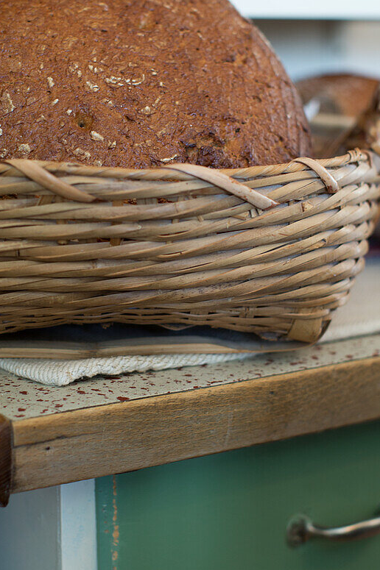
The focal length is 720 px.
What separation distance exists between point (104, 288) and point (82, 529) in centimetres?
19

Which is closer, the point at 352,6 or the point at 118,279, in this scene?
the point at 118,279

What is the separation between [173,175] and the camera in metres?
0.51

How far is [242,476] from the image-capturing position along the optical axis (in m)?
0.65

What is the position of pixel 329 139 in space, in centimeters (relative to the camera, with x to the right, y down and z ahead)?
(20, -21, 104)

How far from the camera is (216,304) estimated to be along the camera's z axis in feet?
1.91

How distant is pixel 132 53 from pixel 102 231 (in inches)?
6.7

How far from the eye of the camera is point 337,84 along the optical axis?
1.30 m

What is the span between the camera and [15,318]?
57 cm

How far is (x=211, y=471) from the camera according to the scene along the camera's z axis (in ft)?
2.08

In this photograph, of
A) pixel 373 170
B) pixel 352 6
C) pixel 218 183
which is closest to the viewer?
pixel 218 183

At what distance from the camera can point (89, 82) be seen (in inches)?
22.2

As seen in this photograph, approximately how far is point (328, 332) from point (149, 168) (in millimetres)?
303

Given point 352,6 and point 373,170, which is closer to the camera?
point 373,170

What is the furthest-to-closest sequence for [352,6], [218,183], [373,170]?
[352,6], [373,170], [218,183]

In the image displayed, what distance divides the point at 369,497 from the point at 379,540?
0.16 ft

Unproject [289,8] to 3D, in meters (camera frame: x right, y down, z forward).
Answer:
(0.15, -0.42, 1.07)

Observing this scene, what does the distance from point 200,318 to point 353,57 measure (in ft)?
3.97

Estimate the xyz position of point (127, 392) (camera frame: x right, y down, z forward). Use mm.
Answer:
(-50, 86, 573)

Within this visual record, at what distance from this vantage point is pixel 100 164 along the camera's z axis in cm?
55

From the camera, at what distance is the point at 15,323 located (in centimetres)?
58

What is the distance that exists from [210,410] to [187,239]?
0.15 metres
